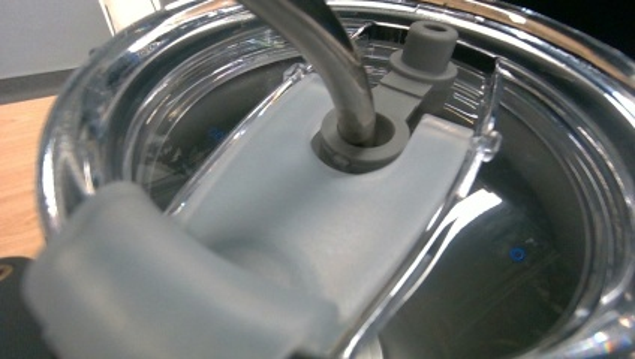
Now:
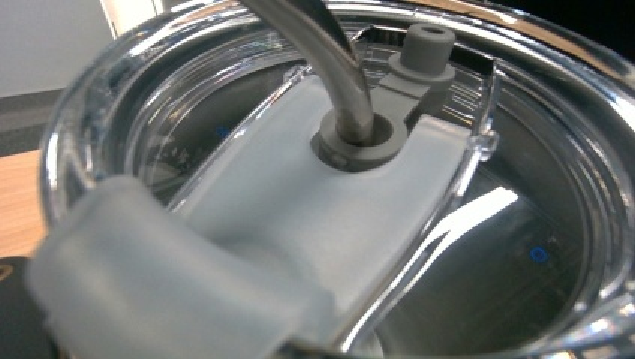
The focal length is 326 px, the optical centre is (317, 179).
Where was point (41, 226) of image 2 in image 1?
[7, 177]
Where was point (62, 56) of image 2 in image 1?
[52, 37]
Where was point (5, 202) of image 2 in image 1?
out of view
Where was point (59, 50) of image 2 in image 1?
[49, 30]
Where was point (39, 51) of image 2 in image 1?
[29, 32]
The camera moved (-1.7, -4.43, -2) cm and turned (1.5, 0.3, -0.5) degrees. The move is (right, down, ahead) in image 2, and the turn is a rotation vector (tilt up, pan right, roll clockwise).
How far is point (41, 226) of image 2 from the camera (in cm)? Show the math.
Same point in image 1: (7, 177)
Lens distortion: small
Corrected for the turn = (7, 177) rotated by (-1.5, -0.3, 0.5) degrees = (4, 183)
Parallax in y = 183 - 226 = -43 px
Pixels from centre = 183 - 179 = 4 px
Depth = (focal length × move down - pixels from centre × move ahead) / parallax = (326 × (-4.43) - 4 × (-2)) / (-43) = (-1444.18 - (-8)) / (-43) = -1436.18 / (-43) = 33.4 cm
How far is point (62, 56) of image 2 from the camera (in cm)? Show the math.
Same point in image 1: (52, 37)
Lens distortion: small
Corrected for the turn = (52, 37) rotated by (-1.5, -0.3, 0.5) degrees = (53, 44)
Parallax in y = 44 - 56 = -12 px
Pixels from centre = 44 - 179 = -135 px
Depth = (focal length × move down - pixels from centre × move ahead) / parallax = (326 × (-4.43) - (-135) × (-2)) / (-12) = (-1444.18 - 270) / (-12) = -1714.18 / (-12) = 142.8 cm
